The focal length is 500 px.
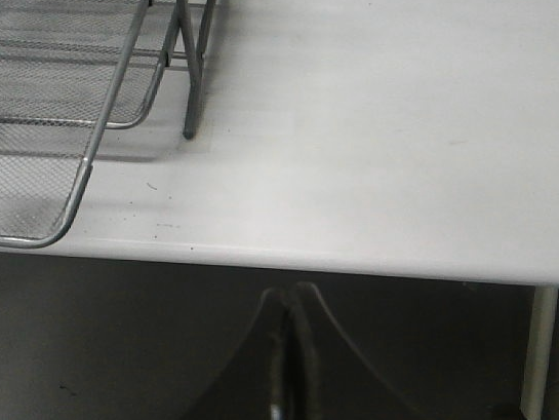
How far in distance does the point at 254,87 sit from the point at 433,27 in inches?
8.03

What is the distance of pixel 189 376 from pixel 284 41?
29.86 inches

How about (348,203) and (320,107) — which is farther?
(320,107)

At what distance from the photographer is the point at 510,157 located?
44.2 centimetres

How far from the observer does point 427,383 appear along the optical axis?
0.973 meters

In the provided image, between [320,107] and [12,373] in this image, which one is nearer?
[320,107]

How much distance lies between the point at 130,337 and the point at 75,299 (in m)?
0.163

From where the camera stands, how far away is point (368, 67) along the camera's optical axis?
502 millimetres

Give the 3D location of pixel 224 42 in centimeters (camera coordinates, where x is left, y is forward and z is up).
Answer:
(5.8, 52.3, 17.5)

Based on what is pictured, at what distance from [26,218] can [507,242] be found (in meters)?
0.391

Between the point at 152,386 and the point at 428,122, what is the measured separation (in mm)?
825

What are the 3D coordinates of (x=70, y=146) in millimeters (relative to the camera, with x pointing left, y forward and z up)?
(189, 460, 58)

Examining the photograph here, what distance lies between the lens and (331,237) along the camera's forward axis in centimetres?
40.8

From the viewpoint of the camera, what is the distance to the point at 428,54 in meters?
0.508

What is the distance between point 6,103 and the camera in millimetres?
480

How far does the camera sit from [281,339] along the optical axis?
0.089 metres

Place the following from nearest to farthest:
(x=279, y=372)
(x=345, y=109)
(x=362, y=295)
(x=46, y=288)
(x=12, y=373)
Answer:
(x=279, y=372), (x=345, y=109), (x=362, y=295), (x=12, y=373), (x=46, y=288)

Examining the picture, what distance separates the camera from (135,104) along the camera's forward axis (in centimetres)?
43.0

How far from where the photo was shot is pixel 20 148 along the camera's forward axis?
0.459 m

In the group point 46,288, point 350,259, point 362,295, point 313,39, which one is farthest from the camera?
point 46,288

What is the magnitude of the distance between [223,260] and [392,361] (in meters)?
0.687

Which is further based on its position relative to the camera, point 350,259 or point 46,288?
point 46,288

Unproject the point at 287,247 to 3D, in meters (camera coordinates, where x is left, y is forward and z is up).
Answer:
(-0.007, 0.405, -0.030)
